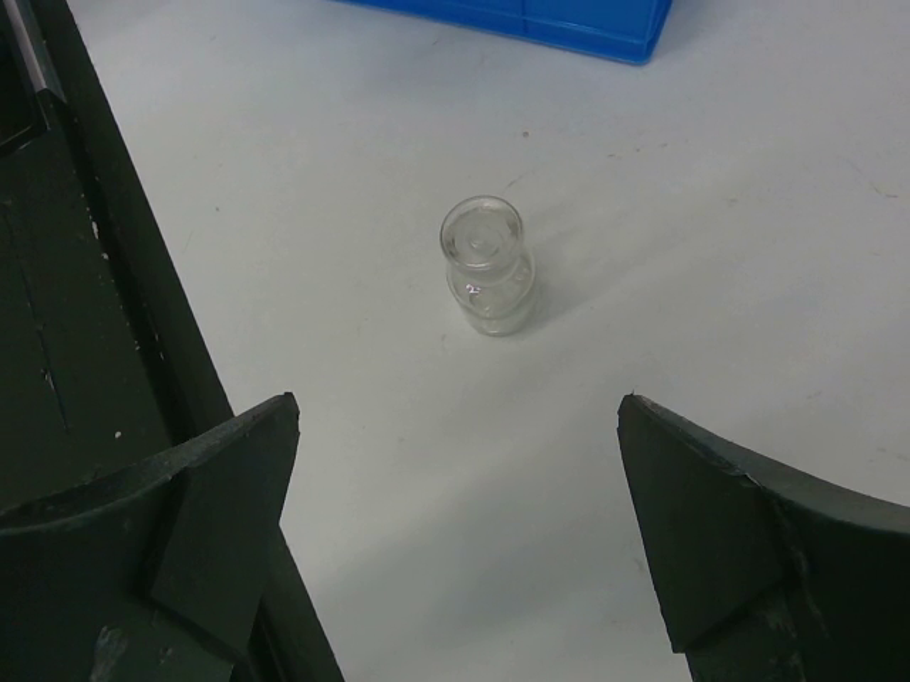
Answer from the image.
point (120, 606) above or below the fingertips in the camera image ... Below.
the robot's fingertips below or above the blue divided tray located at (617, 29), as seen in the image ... Below.
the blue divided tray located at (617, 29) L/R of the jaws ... Right.
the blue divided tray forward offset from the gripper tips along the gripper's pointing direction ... 29 cm.
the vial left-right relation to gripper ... Right.
